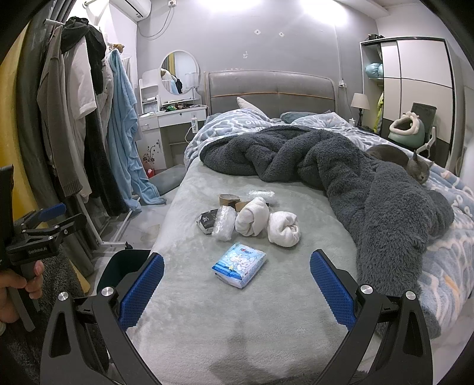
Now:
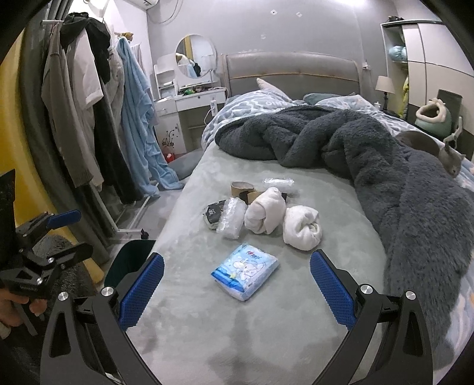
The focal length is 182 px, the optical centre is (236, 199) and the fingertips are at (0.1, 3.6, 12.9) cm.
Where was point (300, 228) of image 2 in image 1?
[282, 228]
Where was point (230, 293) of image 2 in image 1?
[230, 282]
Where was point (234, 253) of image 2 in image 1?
[229, 250]
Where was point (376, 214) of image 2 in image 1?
[346, 217]
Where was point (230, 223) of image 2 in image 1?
[224, 227]
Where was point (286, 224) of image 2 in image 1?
[270, 226]
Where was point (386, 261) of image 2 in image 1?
[357, 252]
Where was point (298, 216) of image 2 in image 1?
[280, 218]
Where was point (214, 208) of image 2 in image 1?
[207, 216]
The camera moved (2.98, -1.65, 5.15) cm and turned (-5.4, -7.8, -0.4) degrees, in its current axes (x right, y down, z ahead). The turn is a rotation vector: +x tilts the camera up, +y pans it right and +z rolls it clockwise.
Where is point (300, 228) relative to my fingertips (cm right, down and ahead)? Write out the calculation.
Same point in image 1: (282, 228)
Lens distortion: small
Without the rotation = (282, 228) rotated by (5.4, 7.8, 0.4) degrees = (309, 212)
Parallax in y = 212 − 228 = -16 px
Pixels from centre = 212 − 199 = 13 px
Depth = (focal length × move down − pixels from centre × move ahead) ÷ parallax = (182 × (-1.65) − 13 × 5.15) ÷ (-16) = (-300.3 − 66.95) ÷ (-16) = -367.25 ÷ (-16) = 23.0 cm
Right of the camera ≈ 8.4 cm
Down from the camera ≈ 3.8 cm
From the fingertips = (right, down, depth) − fingertips = (8.4, 3.8, 23.0) − (0.1, 3.6, 12.9) = (8.3, 0.2, 10.1) cm
Between the fingers? no
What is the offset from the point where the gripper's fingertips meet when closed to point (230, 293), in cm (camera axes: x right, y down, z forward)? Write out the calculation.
Same point in image 1: (230, 282)
Lens distortion: small
Without the rotation = (230, 282) rotated by (5.4, 7.8, 0.4) degrees = (254, 262)
Parallax in y = 262 − 293 = -31 px
Pixels from centre = 262 − 199 = 63 px
Depth = (focal length × move down − pixels from centre × move ahead) ÷ parallax = (182 × (-1.65) − 63 × 5.15) ÷ (-31) = (-300.3 − 324.45) ÷ (-31) = -624.75 ÷ (-31) = 20.2 cm
Right of the camera ≈ -0.7 cm
Down from the camera ≈ 11.5 cm
From the fingertips = (right, down, depth) − fingertips = (-0.7, 11.5, 20.2) − (0.1, 3.6, 12.9) = (-0.8, 7.9, 7.3) cm
Between the fingers? no
